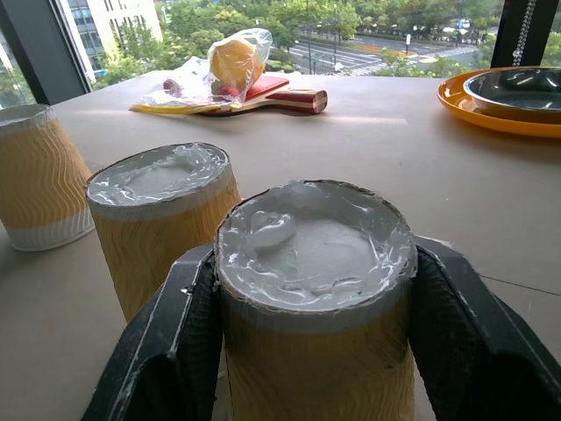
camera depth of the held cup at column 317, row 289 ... 7.8 centimeters.
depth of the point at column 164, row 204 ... 12.5 centimeters.
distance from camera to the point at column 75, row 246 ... 26.1 centimeters.
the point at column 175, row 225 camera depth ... 12.9 centimeters.
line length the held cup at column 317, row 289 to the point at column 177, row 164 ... 9.4 centimeters.
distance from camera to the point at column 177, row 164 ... 14.8 centimeters.
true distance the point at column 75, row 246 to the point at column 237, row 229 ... 21.6 centimeters.
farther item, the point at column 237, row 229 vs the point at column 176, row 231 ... The point at column 176, row 231.
